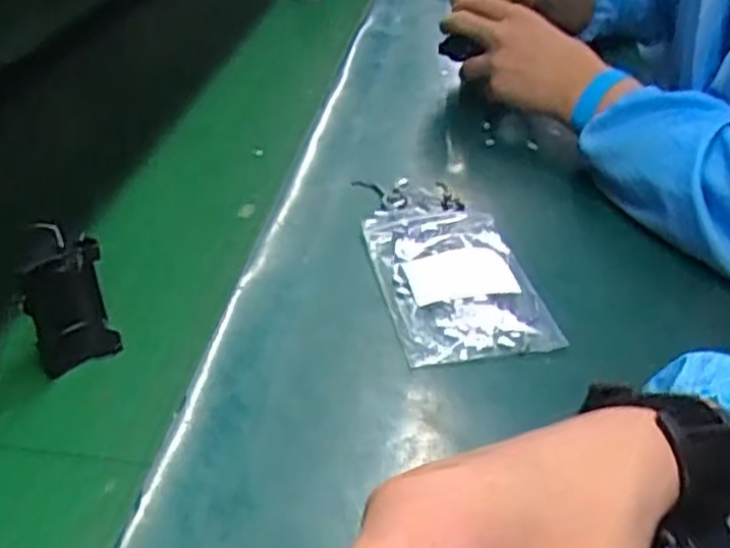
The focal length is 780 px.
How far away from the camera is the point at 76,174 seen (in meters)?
1.334

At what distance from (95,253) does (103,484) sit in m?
0.124

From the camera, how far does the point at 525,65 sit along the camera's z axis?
2.205ft

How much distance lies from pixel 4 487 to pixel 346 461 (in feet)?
0.548

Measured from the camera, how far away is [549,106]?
687mm

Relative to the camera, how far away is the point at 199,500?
36.0 cm

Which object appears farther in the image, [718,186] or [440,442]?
[718,186]

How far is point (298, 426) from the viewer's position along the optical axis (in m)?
0.408

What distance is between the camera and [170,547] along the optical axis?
1.115ft

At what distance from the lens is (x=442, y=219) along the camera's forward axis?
0.557 metres

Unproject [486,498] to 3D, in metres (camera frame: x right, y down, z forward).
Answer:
(0.037, 0.069, 0.237)

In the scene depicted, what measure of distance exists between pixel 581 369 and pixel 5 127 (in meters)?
0.961

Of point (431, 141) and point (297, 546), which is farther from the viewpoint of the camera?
point (431, 141)

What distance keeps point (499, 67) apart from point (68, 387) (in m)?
0.430

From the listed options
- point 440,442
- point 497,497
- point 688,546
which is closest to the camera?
point 497,497

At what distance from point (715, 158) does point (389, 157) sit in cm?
25.0

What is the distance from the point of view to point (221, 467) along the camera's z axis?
1.239 ft

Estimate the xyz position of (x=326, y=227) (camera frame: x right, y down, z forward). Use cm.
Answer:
(-2.8, -3.3, 56.1)

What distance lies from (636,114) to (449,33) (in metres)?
0.202

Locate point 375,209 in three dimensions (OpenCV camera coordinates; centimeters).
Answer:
(0.8, -4.9, 58.4)

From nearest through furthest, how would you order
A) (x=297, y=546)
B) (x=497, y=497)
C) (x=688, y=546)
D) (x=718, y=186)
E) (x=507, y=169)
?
(x=497, y=497)
(x=688, y=546)
(x=297, y=546)
(x=718, y=186)
(x=507, y=169)

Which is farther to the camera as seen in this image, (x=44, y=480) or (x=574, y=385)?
(x=574, y=385)

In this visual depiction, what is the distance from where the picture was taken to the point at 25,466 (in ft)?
1.282
